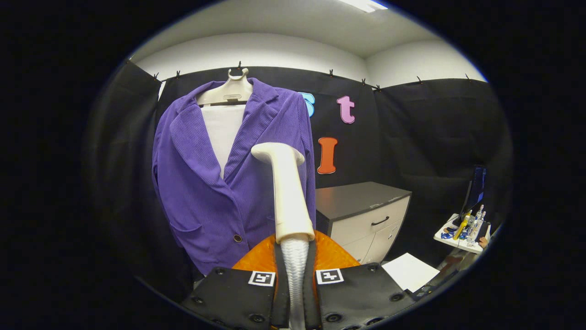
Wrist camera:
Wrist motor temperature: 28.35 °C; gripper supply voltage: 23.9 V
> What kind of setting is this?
It is an indoor space closed off with black curtains, with white walls and a ceiling light above them.
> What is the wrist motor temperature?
The wrist motor temperature is 28.35 °C.
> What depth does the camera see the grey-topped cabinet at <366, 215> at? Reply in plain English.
Looks like 49.7 cm.
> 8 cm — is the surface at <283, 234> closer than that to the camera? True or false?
False
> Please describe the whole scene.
A purple jacket hangs in front of a black curtain, with a white object held in the gripper in front of it. Behind it are colourful letter shapes on the curtain and a light-coloured cabinet with a dark grey top. On the right, a white surface holds several small items, including something yellow.
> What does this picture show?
It shows a fisheye view of a gripper holding a white object in front of a hanging purple jacket, with a cabinet and colourful letters behind.
